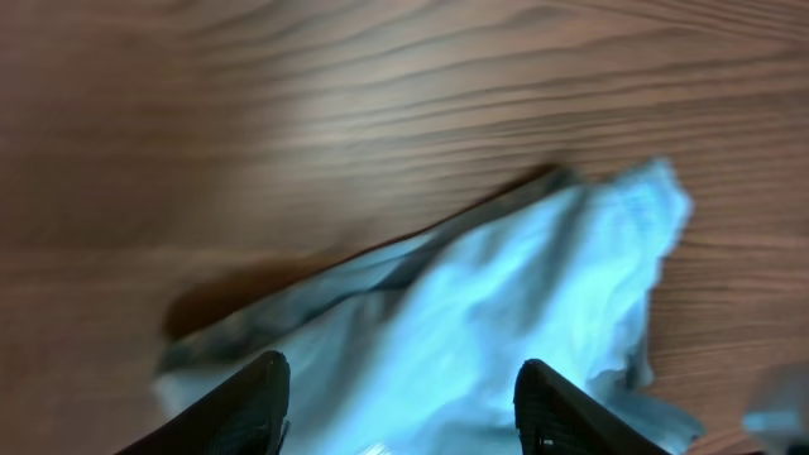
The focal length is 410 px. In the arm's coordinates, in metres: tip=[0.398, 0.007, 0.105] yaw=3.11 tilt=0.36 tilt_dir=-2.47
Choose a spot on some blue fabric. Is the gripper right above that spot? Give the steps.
Blue fabric: at (406, 333)
Going straight down, the gripper lands at: (339, 246)
Offset right in the image ≈ 0.024 m
Offset up in the image ≈ -0.031 m
Image right, in the arm's axes = (cos(yaw), sin(yaw)) = (cos(3.11), sin(3.11)) = (-1.000, 0.032)
Image up, in the arm's axes = (-sin(yaw), cos(yaw)) = (-0.032, -1.000)
Move = offset right * image right + offset up * image up = 0.024 * (-1.000, 0.032) + (-0.031) * (-0.032, -1.000) = (-0.023, 0.032) m
Goal = tip + move = (0.398, 0.007) + (-0.023, 0.032) = (0.375, 0.039) m
Distance to move = sqrt((-0.023)^2 + 0.032^2) = 0.039 m
Lined up (within 0.02 m)? 0.039 >= 0.02, so no
